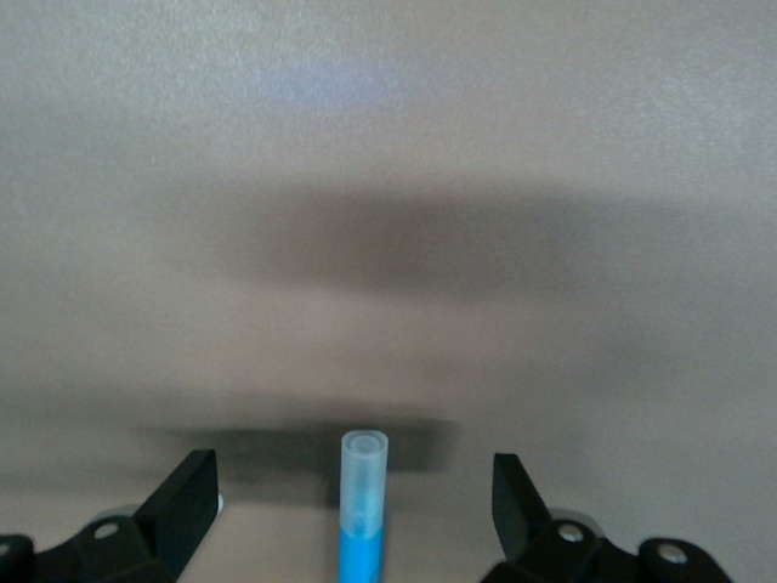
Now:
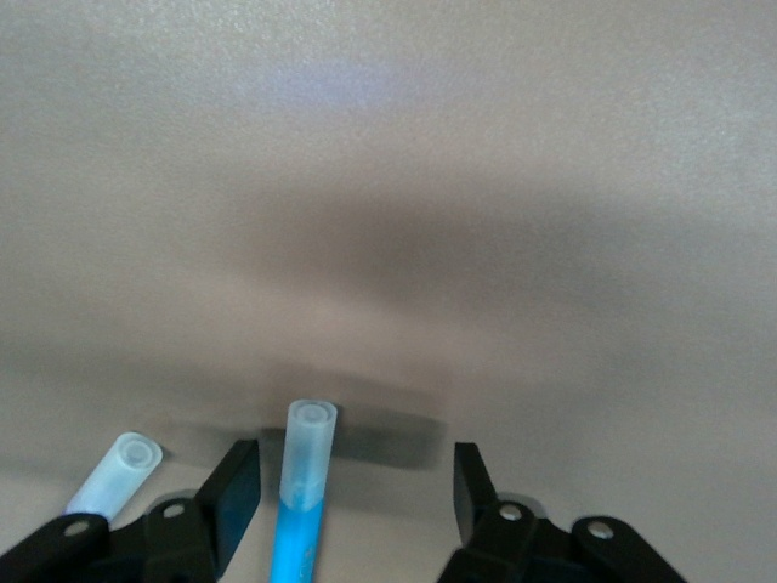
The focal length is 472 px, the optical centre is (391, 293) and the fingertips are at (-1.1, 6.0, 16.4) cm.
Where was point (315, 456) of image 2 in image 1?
[372, 485]
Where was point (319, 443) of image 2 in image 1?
[375, 473]
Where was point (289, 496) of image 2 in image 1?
[350, 526]
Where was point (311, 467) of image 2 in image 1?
[369, 496]
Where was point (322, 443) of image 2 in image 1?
[377, 473]
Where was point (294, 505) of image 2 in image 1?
[356, 535]
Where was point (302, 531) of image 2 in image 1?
[366, 559]
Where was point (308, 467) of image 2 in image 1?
[366, 497]
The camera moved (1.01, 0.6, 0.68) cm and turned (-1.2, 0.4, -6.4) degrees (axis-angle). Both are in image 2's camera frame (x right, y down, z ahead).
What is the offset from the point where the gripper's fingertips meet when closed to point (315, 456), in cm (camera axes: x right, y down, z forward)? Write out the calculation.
In image 1: (372, 485)
Lens distortion: small
Without the rotation = (372, 485) rotated by (1.2, -0.4, 6.4) degrees = (348, 470)
Parallax in x = 348 - 315 = 33 px
Pixels from centre = 348 - 391 = -43 px
Depth = (focal length * move right - pixels from centre * move ahead) / parallax = (472 * 1.01 - (-43) * 0.68) / 33 = (476.72 - (-29.24)) / 33 = 505.96 / 33 = 15.3 cm
Right of the camera = (x - centre x) * depth / focal length = (315 - 391) * 15.3 / 472 = -2.5 cm
Down from the camera = (y - centre y) * depth / focal length = (456 - 293) * 15.3 / 472 = 5.3 cm
From the fingertips = (right, down, depth) - fingertips = (-2.5, 5.3, 15.3) - (-1.1, 6.0, 16.4) = (-1.4, -0.7, -1.1) cm
Is that point where the fingertips would close? yes
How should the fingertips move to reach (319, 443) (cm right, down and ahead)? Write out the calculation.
In image 1: (375, 473)
Lens distortion: small
Without the rotation = (375, 473) rotated by (1.2, -0.4, 6.4) degrees = (353, 459)
Parallax in x = 353 - 319 = 34 px
Pixels from centre = 353 - 391 = -38 px
Depth = (focal length * move right - pixels from centre * move ahead) / parallax = (472 * 1.01 - (-38) * 0.68) / 34 = (476.72 - (-25.84)) / 34 = 502.56 / 34 = 14.8 cm
Right of the camera = (x - centre x) * depth / focal length = (319 - 391) * 14.8 / 472 = -2.3 cm
Down from the camera = (y - centre y) * depth / focal length = (443 - 293) * 14.8 / 472 = 4.7 cm
From the fingertips = (right, down, depth) - fingertips = (-2.3, 4.7, 14.8) - (-1.1, 6.0, 16.4) = (-1.2, -1.3, -1.6) cm
Is that point where the fingertips would close? maybe
